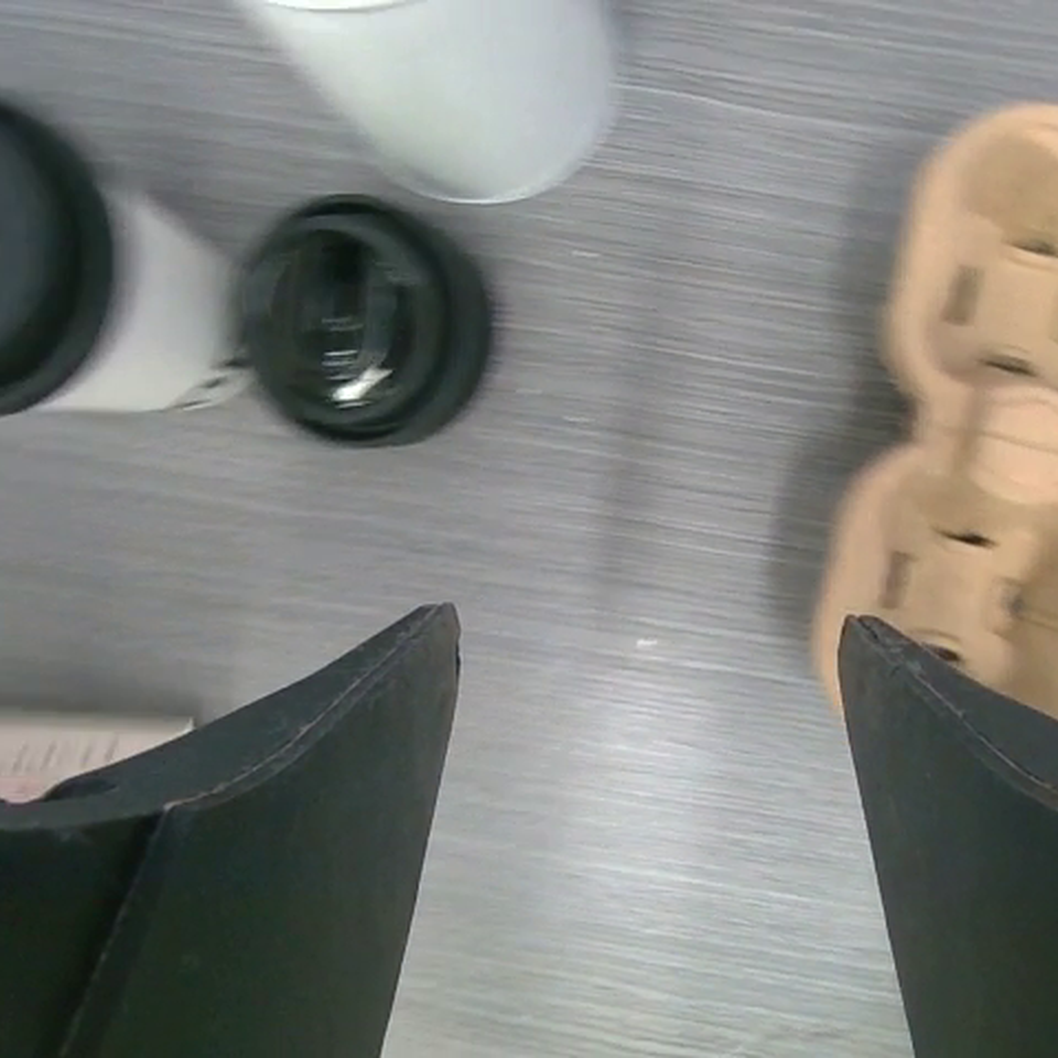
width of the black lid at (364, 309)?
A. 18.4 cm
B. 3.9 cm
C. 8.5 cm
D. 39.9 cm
C. 8.5 cm

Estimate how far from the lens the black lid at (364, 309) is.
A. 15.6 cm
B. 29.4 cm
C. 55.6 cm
B. 29.4 cm

